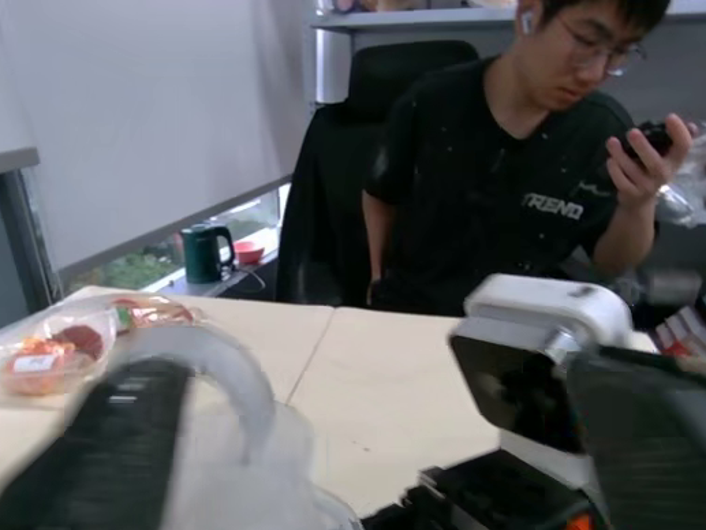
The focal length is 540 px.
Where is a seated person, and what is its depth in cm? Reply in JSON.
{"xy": [533, 164], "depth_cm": 88.2}
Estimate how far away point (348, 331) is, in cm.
66.5
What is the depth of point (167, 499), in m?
0.080
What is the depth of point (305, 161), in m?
1.145
